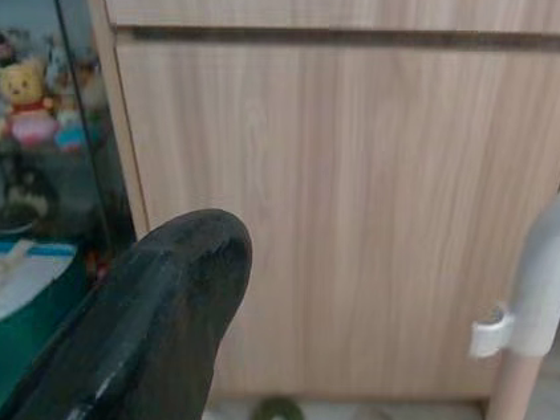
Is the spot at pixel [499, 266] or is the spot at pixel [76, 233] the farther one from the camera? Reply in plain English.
The more distant is the spot at pixel [76, 233].

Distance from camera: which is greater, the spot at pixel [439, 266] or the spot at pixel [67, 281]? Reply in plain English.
Looks like the spot at pixel [67, 281].

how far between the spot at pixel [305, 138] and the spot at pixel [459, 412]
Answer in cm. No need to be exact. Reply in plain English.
The distance is about 63 cm.

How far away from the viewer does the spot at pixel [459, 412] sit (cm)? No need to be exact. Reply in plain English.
Estimated at 97 cm.

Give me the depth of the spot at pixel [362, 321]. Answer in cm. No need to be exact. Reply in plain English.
It's roughly 82 cm from the lens.

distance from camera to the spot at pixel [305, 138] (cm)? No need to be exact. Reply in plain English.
67 cm, roughly.

